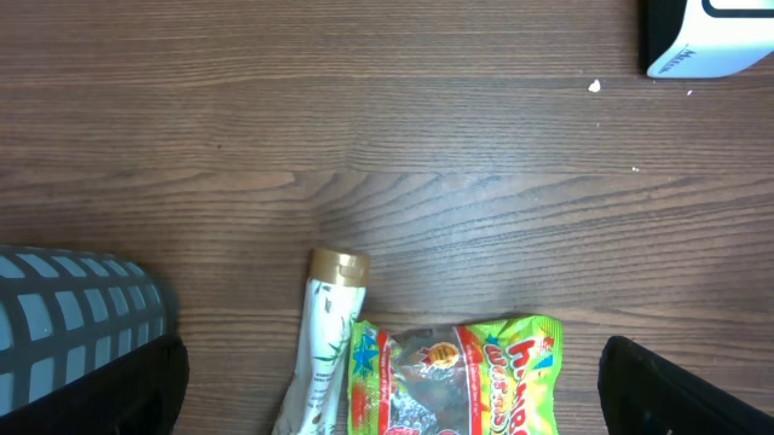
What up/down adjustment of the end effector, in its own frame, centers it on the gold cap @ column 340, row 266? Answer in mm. down 94 mm
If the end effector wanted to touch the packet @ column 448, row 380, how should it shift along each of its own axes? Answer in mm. right 46 mm, down 176 mm, forward 148 mm
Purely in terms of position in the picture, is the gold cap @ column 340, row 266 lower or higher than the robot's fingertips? higher
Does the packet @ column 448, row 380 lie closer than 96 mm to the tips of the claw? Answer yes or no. no
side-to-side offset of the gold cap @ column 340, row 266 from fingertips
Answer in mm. left 37 mm
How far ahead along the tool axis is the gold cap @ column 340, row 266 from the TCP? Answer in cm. approx. 18.5 cm
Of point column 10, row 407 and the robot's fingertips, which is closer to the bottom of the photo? point column 10, row 407
